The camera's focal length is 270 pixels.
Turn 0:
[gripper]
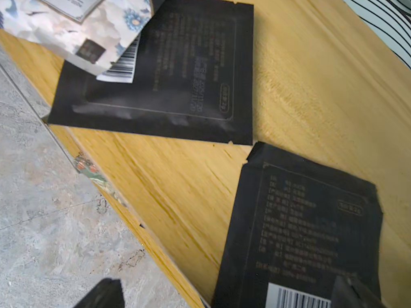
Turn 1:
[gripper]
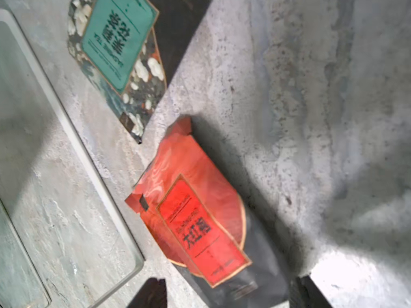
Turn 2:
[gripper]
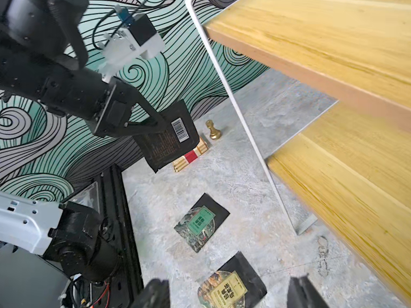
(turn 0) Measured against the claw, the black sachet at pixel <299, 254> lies right.
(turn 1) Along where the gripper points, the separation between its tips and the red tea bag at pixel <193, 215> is 3.5 centimetres.
